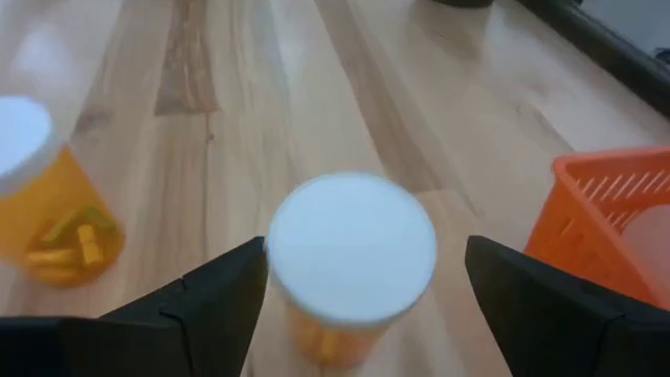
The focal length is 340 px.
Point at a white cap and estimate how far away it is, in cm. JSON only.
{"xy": [350, 241], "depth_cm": 8.9}
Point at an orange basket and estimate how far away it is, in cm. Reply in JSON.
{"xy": [612, 183], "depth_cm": 14.1}
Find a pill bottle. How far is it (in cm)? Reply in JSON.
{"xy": [61, 235], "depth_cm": 12.5}
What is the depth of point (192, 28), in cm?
28.3
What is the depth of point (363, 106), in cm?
23.2
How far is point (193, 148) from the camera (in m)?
0.20
